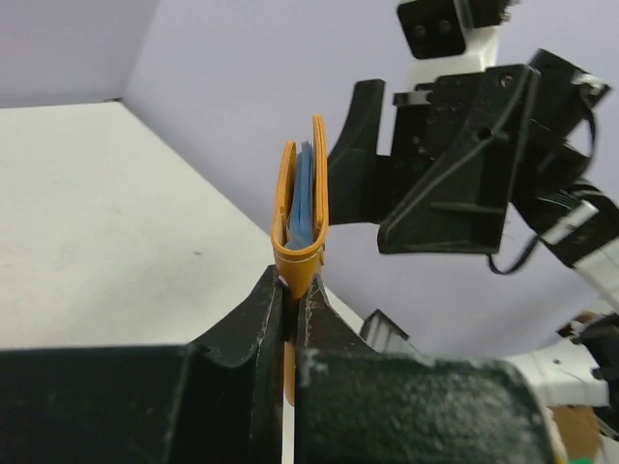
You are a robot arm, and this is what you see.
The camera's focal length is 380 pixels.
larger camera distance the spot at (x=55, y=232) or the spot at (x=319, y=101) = The spot at (x=319, y=101).
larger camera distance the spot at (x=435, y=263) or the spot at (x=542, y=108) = The spot at (x=435, y=263).
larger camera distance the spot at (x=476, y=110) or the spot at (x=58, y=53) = The spot at (x=58, y=53).
